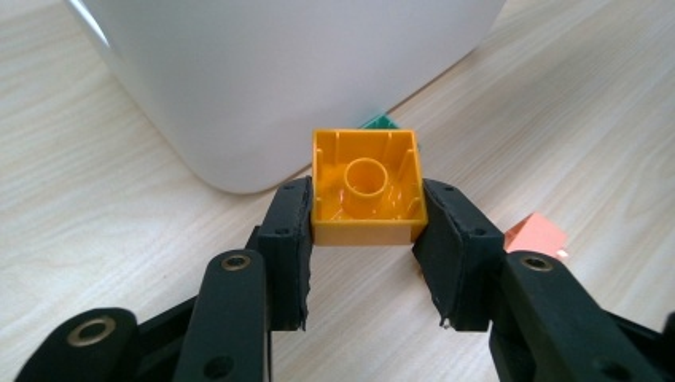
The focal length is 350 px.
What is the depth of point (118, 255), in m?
0.176
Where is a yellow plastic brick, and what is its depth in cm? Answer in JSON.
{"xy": [368, 209], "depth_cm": 9.3}
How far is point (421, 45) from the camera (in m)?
0.182
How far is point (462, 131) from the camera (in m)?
0.235
